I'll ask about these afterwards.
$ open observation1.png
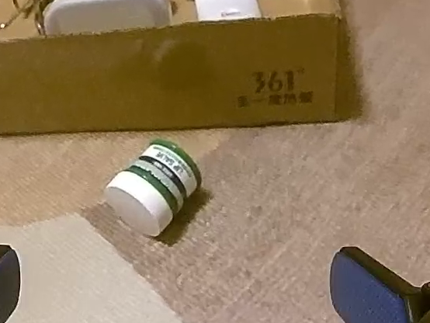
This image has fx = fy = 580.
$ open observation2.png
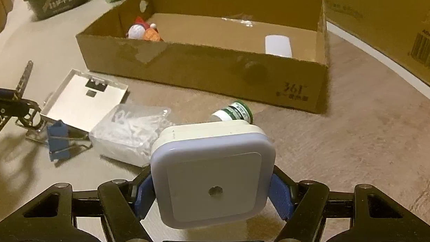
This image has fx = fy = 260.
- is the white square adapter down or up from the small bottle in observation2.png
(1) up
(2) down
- 2
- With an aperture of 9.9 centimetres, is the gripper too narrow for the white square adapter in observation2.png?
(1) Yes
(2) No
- 2
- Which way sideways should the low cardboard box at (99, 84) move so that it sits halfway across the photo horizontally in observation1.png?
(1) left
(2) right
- 2
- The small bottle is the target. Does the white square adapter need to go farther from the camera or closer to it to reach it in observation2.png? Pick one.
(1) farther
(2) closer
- 1
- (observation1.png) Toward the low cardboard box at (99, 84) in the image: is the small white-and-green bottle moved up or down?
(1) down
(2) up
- 2
